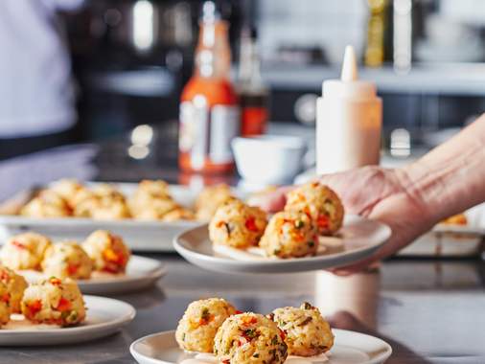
The physical length of the serving platter at (x=246, y=261) comes to roughly 0.5ft.
